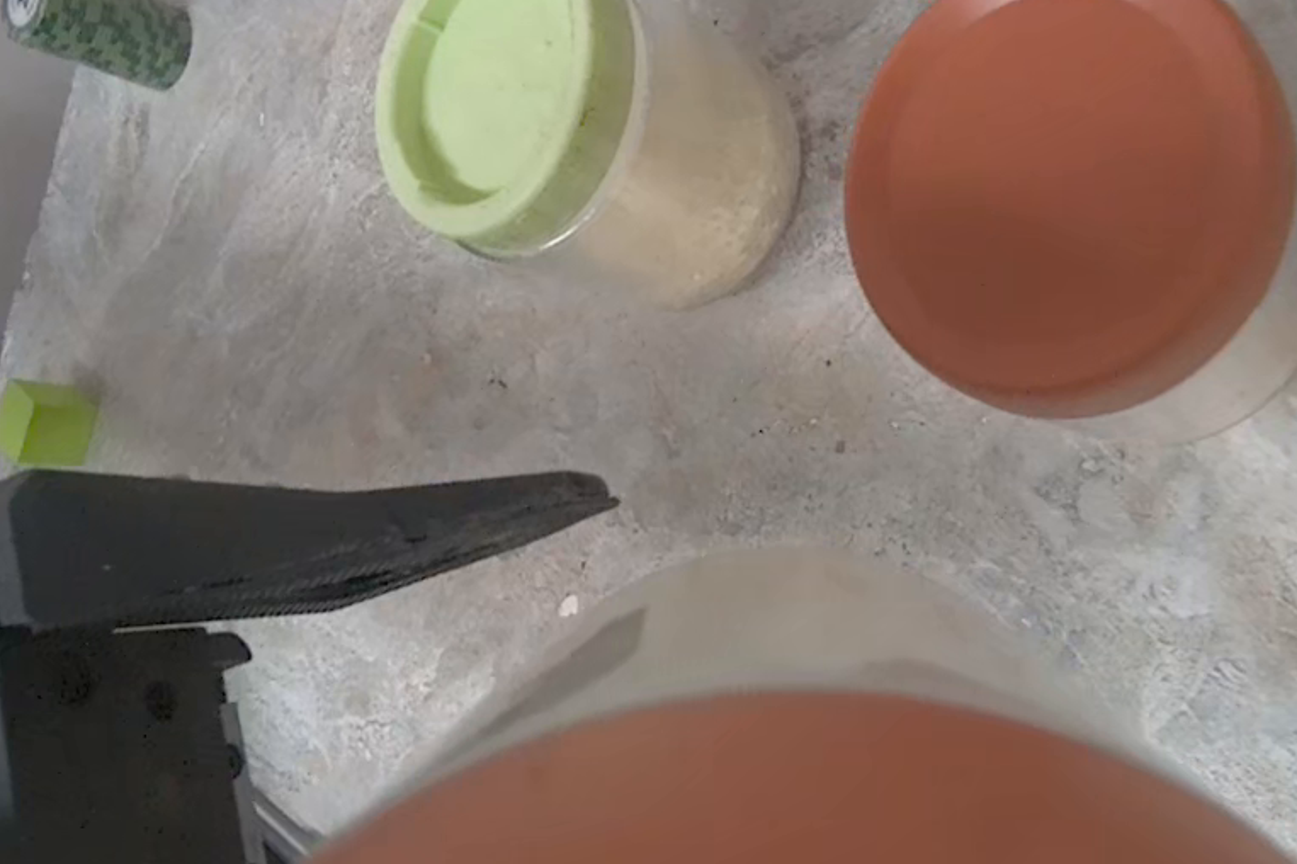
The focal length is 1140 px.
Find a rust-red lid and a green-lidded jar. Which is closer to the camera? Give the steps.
Rust-red lid: at (1078, 150), depth ≈ 21.2 cm
Green-lidded jar: at (590, 142), depth ≈ 28.6 cm
Depths: 21.2 < 28.6
Closer to the camera: rust-red lid
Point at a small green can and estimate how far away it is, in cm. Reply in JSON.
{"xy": [80, 14], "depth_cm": 52.2}
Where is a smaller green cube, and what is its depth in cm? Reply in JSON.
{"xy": [46, 419], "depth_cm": 56.4}
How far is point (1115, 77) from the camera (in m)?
0.209
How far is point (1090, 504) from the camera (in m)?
0.316
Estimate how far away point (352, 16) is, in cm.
50.5
